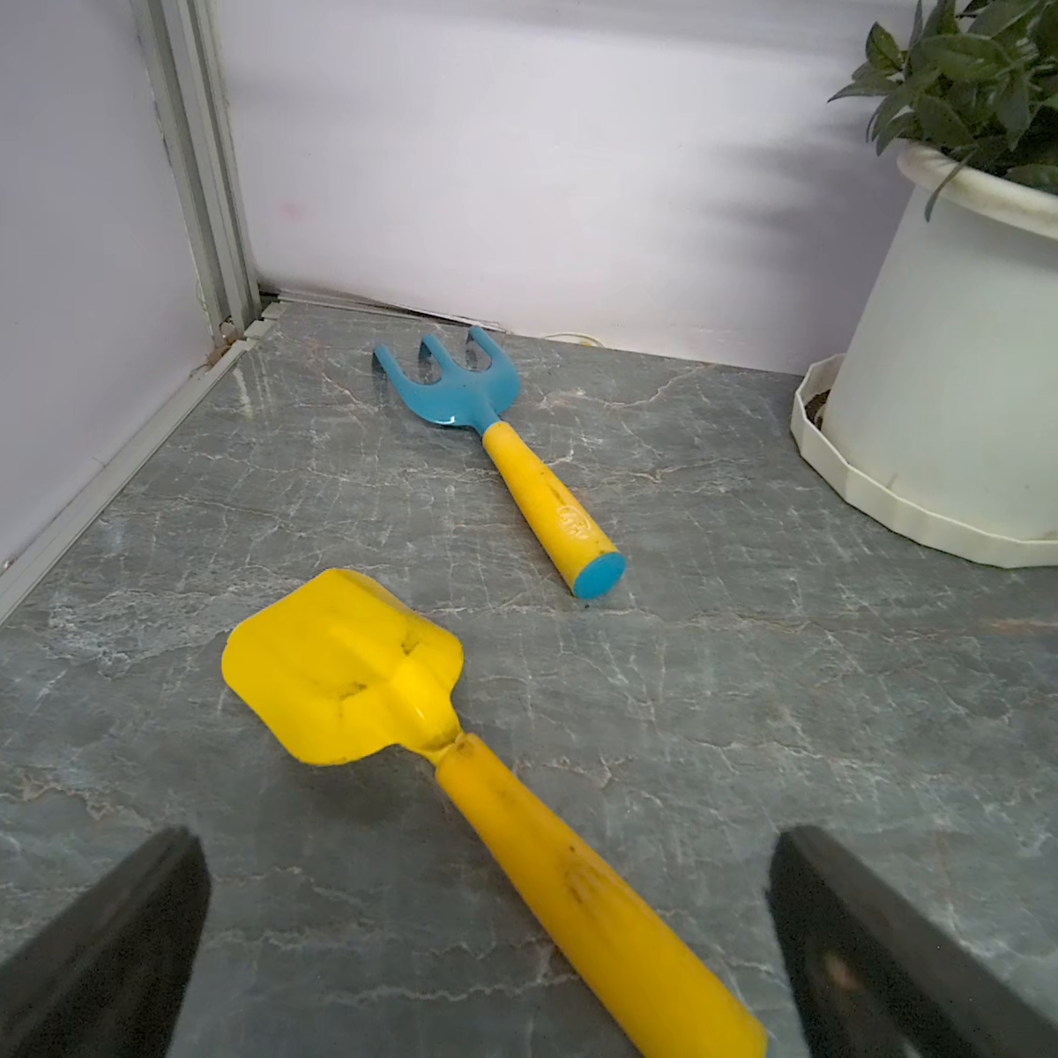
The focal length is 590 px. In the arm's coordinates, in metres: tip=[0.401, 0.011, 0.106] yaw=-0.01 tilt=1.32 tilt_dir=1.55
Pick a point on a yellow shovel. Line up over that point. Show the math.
Yellow shovel: pixel (343, 670)
Where the gripper would land: (457, 1011)
Offset right in the image ~ -0.041 m
Offset up in the image ~ 0.081 m
Image right, in the arm's axes = (cos(yaw), sin(yaw)) = (cos(-0.01), sin(-0.01)) = (1.000, -0.010)
Image up, in the arm's axes = (-sin(yaw), cos(yaw)) = (0.010, 1.000)
Move = offset right * image right + offset up * image up = -0.041 * (1.000, -0.010) + 0.081 * (0.010, 1.000) = (-0.040, 0.081) m
New position = tip + move = (0.401, 0.011) + (-0.040, 0.081) = (0.361, 0.092) m
Length of the move = sqrt((-0.040)**2 + 0.081**2) = 0.090 m
Lined up already (within 0.02 m)? 0.090 >= 0.02, so no
